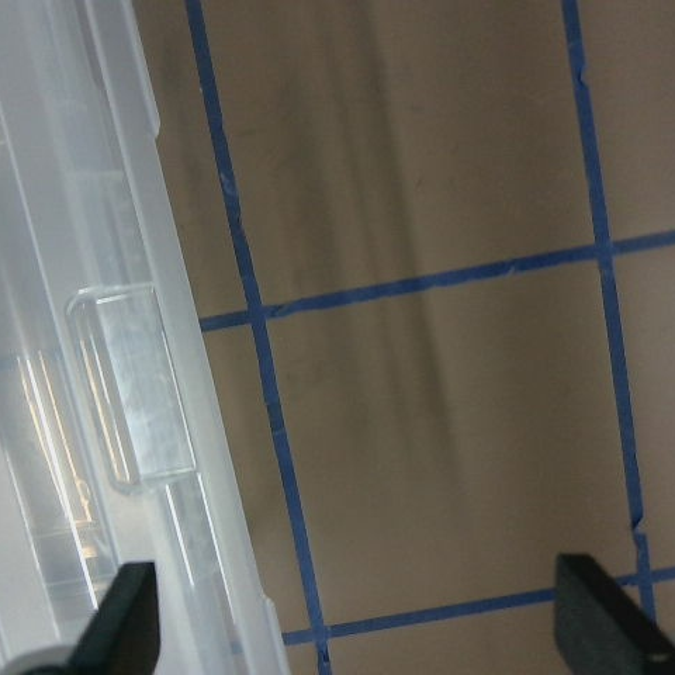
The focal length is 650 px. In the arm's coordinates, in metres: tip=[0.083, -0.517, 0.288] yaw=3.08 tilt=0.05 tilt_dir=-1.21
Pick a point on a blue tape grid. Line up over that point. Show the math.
Blue tape grid: pixel (605, 249)
Where the gripper would land: (331, 393)
Offset right in the image ≈ 0.185 m
Offset up in the image ≈ 0.095 m
Image right, in the arm's axes = (cos(yaw), sin(yaw)) = (cos(3.08), sin(3.08)) = (-0.998, 0.062)
Image up, in the arm's axes = (-sin(yaw), cos(yaw)) = (-0.062, -0.998)
Move = offset right × image right + offset up × image up = 0.185 × (-0.998, 0.062) + 0.095 × (-0.062, -0.998) = (-0.191, -0.083) m
New position = tip + move = (0.083, -0.517) + (-0.191, -0.083) = (-0.108, -0.600) m
Length of the move = √((-0.191)² + (-0.083)²) = 0.208 m
Lined up before moving (within 0.02 m)? 0.208 ≥ 0.02, so no
